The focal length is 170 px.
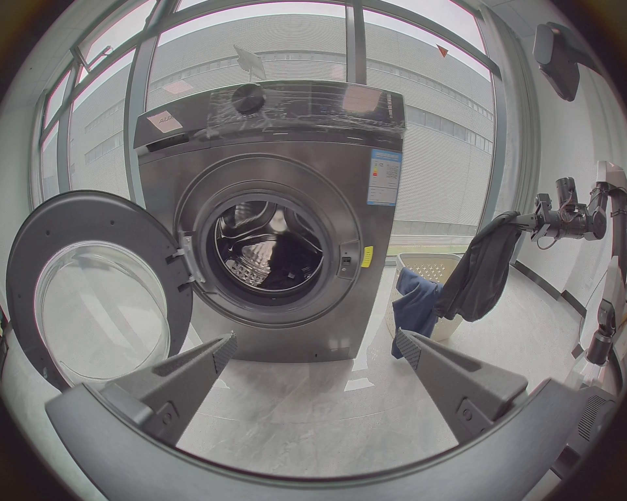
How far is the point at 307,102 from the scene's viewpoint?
0.767 ft

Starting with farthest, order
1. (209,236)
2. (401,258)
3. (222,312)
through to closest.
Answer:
(401,258), (222,312), (209,236)

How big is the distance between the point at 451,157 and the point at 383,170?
4.293ft

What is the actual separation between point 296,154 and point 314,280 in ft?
0.992

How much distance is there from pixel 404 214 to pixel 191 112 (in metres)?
1.338

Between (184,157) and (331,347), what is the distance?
0.666 metres

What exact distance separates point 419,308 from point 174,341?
2.294 ft

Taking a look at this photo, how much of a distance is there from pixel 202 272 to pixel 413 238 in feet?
4.731

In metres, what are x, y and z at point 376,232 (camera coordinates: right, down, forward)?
(0.136, -0.040, 0.354)

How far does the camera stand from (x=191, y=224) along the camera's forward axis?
33.1 cm

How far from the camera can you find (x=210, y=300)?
1.414 ft

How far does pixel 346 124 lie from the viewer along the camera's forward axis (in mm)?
251

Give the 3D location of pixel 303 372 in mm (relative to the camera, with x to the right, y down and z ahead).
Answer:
(-36, 461, 553)

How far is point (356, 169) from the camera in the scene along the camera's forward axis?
11.58 inches

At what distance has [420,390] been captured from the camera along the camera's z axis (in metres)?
0.444

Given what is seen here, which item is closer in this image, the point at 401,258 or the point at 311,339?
the point at 311,339

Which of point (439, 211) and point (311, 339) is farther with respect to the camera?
point (439, 211)

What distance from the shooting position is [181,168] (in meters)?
0.268

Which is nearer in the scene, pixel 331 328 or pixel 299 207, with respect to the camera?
pixel 299 207

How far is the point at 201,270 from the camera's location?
0.383 meters

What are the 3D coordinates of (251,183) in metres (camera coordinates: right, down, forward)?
(-0.120, -0.131, 0.306)

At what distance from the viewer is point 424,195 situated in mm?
1127

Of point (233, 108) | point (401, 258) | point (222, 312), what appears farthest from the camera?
point (401, 258)
